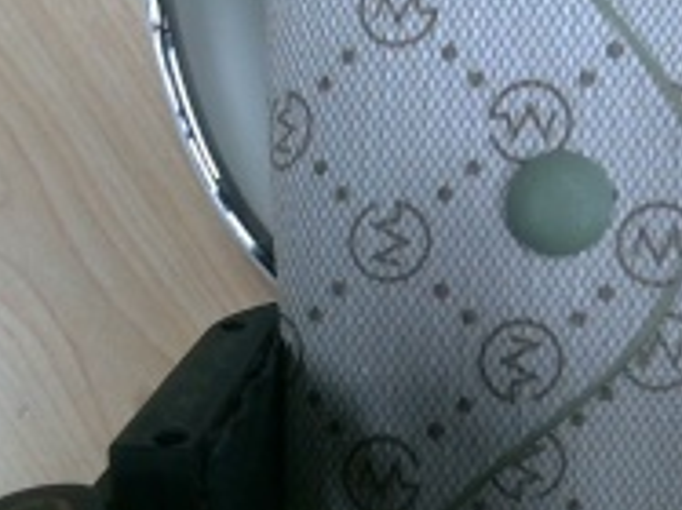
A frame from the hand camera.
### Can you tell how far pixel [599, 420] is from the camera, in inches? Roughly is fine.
3 inches

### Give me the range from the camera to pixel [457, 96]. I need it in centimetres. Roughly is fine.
8 centimetres

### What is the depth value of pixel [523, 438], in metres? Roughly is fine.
0.08 metres

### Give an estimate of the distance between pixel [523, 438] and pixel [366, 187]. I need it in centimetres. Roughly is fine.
3 centimetres

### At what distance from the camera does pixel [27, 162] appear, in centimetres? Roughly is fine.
19 centimetres

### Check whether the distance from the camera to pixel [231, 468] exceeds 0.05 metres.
Yep

